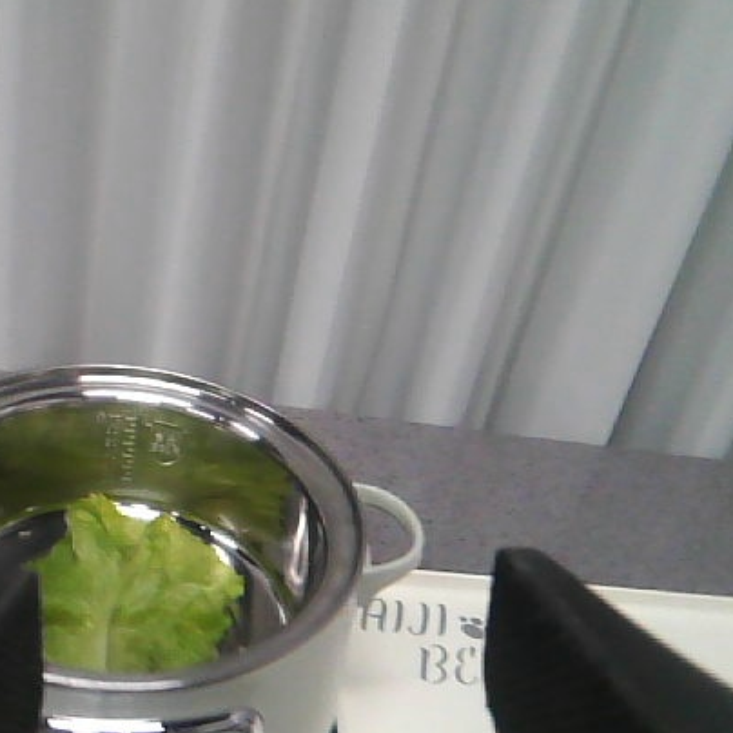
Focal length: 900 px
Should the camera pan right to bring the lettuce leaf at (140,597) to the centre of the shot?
no
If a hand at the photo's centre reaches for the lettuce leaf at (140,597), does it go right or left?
left
